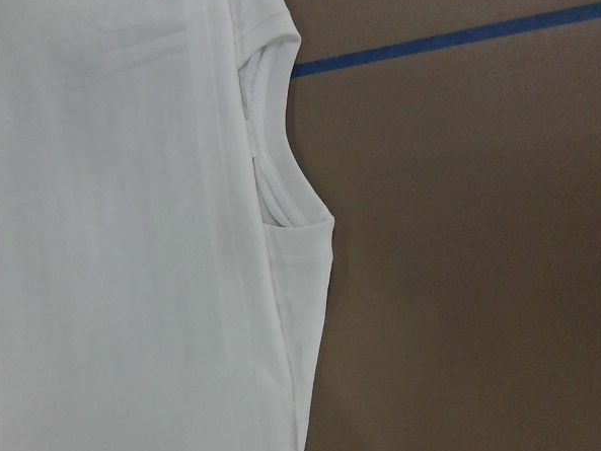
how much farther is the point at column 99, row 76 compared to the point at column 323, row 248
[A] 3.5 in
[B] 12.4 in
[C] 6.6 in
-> A
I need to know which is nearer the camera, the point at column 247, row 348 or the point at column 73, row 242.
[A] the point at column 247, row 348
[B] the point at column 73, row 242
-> A
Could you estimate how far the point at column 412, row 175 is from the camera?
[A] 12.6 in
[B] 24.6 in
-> A
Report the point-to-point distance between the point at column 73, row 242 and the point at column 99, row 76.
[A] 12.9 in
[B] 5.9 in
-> B
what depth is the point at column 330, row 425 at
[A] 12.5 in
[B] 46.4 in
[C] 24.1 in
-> A
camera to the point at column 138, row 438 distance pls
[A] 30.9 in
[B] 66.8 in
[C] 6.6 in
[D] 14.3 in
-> D
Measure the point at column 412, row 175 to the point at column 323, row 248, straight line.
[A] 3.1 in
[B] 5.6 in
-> A
